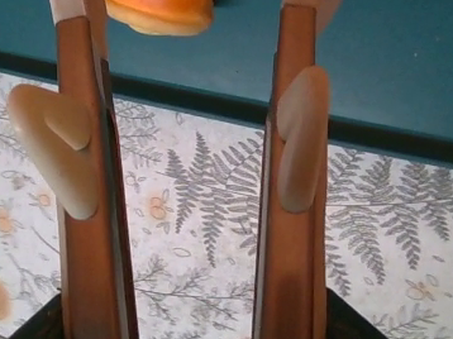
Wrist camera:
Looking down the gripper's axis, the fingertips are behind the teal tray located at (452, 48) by 5.0 inches.
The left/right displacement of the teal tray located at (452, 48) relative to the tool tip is 4.2 inches to the right.
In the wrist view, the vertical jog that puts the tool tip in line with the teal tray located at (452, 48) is 0.7 inches up.
